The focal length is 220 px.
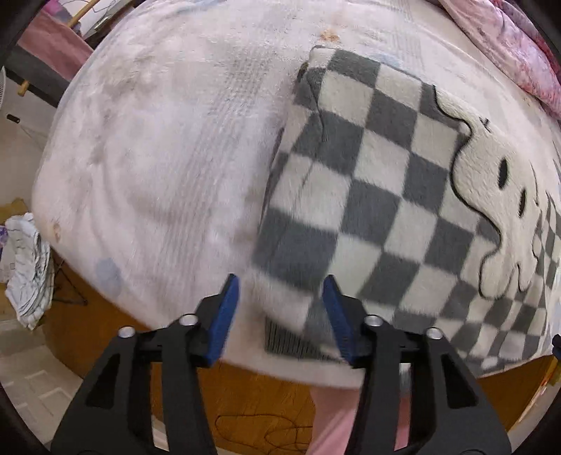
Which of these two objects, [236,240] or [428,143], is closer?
[428,143]

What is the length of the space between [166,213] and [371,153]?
0.211 metres

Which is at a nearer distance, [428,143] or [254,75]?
[428,143]

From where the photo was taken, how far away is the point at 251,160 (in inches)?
8.22

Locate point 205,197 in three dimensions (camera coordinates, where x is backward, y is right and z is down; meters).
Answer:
(-0.211, -0.077, -0.028)

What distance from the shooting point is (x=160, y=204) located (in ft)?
0.706

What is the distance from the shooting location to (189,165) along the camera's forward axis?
216 mm

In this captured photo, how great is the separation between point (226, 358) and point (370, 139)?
0.253 m

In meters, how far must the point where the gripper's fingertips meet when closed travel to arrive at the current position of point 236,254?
0.082

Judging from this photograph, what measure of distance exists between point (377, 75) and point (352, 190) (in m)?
0.112

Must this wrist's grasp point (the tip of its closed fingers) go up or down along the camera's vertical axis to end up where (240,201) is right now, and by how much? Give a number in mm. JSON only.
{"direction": "up", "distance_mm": 57}

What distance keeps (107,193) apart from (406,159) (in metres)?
0.347

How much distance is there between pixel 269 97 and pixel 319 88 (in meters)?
0.087

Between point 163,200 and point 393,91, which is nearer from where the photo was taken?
point 393,91

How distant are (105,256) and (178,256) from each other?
0.422 ft

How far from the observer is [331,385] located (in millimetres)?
191

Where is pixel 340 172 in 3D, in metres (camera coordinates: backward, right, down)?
(-0.153, 0.044, -0.038)

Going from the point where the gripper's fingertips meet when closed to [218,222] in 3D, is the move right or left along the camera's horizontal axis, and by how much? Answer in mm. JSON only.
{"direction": "left", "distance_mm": 61}

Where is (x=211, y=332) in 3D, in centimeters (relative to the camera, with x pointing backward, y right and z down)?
(-7.8, -2.9, 4.5)

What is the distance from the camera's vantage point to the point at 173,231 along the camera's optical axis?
21.1 centimetres

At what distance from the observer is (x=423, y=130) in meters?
0.145

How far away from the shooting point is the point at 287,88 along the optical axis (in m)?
0.214

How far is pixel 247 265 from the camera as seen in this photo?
198 mm

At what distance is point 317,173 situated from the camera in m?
0.154

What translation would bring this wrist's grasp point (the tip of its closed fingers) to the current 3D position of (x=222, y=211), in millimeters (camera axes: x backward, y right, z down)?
(-77, -57, -47)
